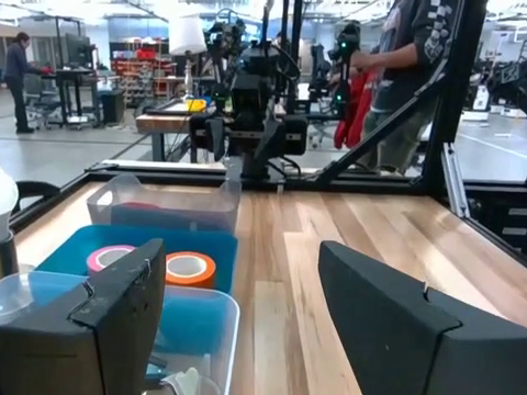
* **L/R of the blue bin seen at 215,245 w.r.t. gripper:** Left
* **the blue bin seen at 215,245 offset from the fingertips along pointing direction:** 10.5 inches
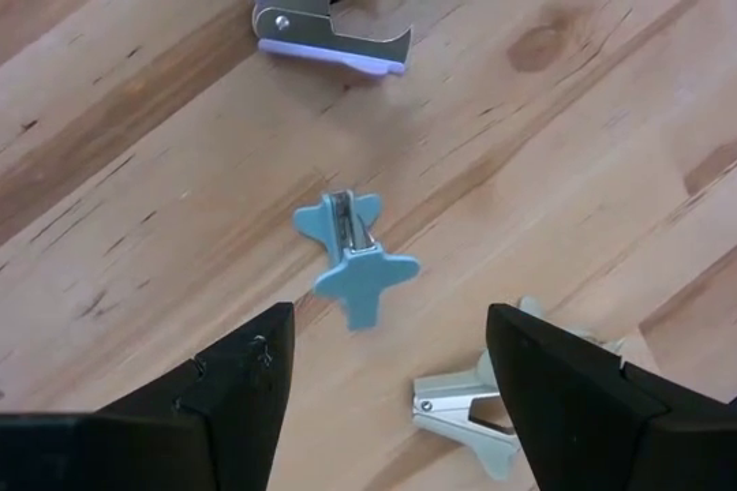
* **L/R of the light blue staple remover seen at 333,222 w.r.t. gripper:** Left
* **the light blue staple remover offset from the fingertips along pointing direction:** 2.9 inches
